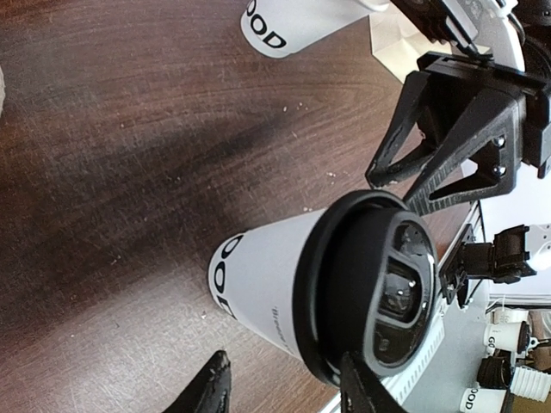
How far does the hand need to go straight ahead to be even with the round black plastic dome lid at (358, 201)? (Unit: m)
About 0.042 m
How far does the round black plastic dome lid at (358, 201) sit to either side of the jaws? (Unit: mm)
Right: 28 mm
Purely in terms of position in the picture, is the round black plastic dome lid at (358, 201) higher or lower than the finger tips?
Higher
